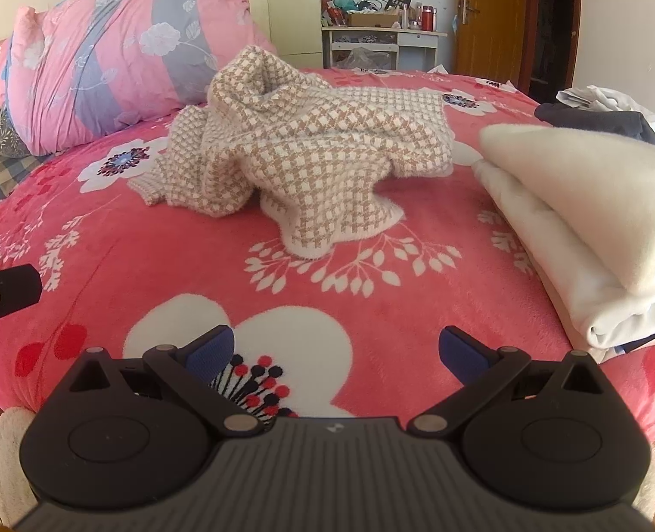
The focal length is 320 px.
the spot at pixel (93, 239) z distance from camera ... 36.5 centimetres
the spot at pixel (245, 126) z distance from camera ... 34.0 centimetres
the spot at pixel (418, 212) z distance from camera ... 37.2 centimetres
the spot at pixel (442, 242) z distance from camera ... 32.6 centimetres
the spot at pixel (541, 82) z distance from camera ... 216.0 centimetres
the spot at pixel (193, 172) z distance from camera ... 38.0 centimetres
